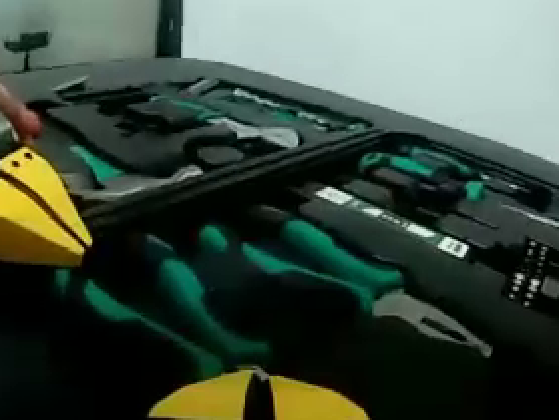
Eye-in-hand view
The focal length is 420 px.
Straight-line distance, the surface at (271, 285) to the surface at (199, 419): 3.8 inches.
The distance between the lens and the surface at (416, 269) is 7.9 inches.
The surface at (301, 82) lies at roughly 32.0 inches from the camera.
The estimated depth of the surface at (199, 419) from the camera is 3.4 inches.
